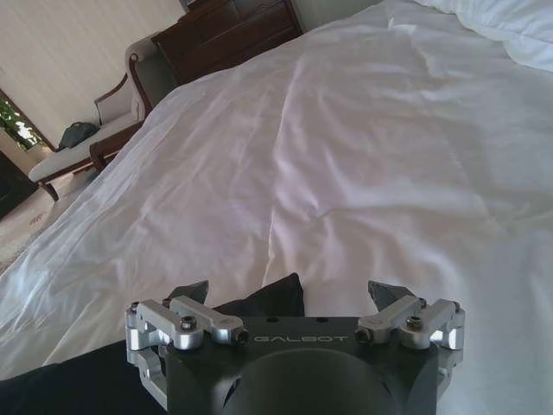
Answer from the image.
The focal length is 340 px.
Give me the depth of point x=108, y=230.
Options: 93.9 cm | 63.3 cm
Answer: 63.3 cm
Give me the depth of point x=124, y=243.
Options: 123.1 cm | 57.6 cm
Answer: 57.6 cm
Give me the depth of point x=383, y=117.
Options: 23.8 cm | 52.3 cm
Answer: 52.3 cm
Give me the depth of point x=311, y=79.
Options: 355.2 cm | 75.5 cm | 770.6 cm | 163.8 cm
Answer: 75.5 cm
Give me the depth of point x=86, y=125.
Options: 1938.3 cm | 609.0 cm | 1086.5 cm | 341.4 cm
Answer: 341.4 cm
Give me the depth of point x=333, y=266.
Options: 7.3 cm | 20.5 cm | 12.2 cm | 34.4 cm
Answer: 34.4 cm
